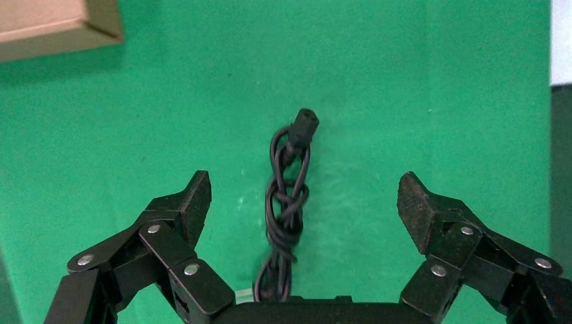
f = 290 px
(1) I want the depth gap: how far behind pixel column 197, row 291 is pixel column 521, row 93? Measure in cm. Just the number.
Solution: 19.4
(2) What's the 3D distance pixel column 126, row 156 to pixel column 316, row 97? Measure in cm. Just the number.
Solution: 20.6
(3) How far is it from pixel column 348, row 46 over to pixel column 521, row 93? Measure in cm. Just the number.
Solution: 16.8
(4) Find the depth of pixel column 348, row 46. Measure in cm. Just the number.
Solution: 27.5
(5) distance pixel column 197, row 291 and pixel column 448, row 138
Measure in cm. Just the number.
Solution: 28.2
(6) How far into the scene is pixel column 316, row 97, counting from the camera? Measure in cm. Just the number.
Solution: 28.5
